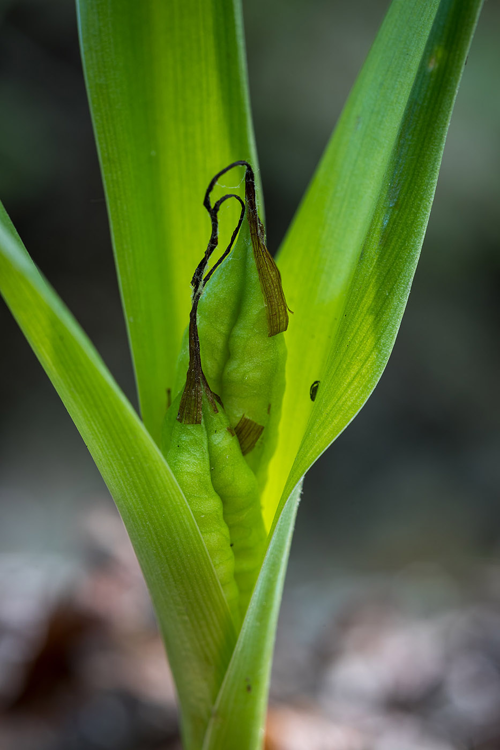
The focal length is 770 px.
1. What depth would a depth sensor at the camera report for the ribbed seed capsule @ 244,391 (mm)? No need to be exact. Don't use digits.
One hundred twenty-one millimetres.
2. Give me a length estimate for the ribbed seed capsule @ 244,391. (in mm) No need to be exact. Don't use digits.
Seventy millimetres.
